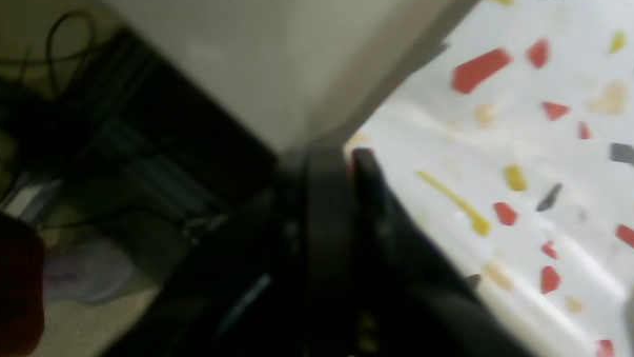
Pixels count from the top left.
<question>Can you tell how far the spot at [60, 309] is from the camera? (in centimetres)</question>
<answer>Approximately 100.5 cm</answer>
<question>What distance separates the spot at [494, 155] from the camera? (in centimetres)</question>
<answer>Approximately 19.3 cm</answer>
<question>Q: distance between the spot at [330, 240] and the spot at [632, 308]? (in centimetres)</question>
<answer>Approximately 14.2 cm</answer>
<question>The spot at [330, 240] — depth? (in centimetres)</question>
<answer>Approximately 9.9 cm</answer>
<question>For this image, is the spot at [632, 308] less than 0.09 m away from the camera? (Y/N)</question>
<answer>N</answer>
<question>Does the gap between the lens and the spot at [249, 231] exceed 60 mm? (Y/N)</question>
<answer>Y</answer>
